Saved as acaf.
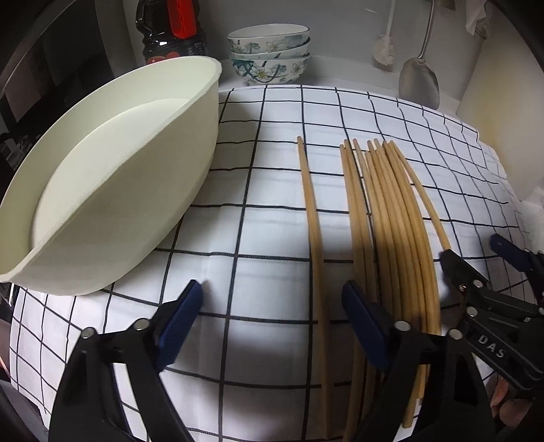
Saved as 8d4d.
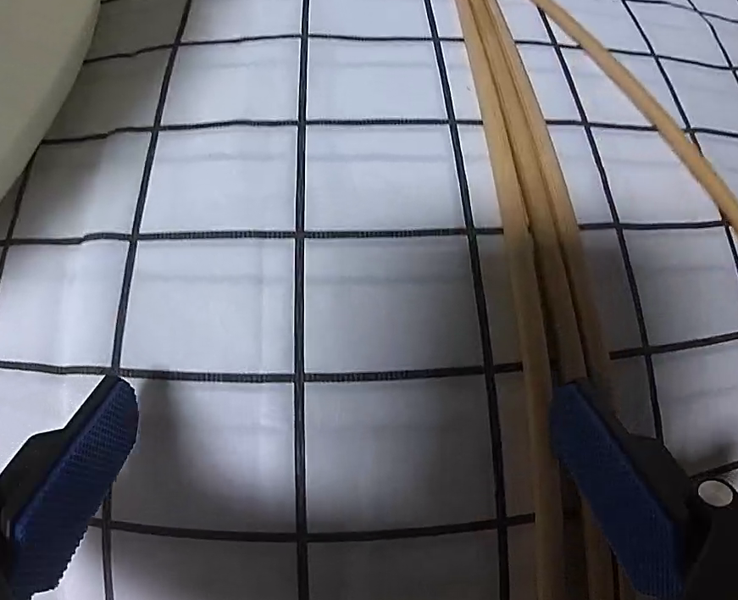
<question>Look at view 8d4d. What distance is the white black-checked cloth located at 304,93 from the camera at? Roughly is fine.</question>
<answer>16 cm</answer>
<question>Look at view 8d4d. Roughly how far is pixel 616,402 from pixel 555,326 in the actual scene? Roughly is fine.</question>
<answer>3 cm</answer>
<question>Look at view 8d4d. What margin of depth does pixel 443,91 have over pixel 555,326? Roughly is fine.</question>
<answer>3 cm</answer>
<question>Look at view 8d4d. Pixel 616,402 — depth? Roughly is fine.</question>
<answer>13 cm</answer>
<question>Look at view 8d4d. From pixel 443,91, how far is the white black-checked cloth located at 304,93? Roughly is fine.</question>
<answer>5 cm</answer>
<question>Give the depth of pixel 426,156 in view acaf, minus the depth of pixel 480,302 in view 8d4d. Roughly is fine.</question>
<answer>5 cm</answer>
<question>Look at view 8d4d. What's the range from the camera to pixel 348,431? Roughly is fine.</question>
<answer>12 cm</answer>
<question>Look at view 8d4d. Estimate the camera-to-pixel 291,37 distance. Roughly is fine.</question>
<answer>16 cm</answer>
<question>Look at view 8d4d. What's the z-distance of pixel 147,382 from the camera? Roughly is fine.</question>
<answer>12 cm</answer>
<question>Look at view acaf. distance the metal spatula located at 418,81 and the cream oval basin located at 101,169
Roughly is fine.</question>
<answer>45 cm</answer>
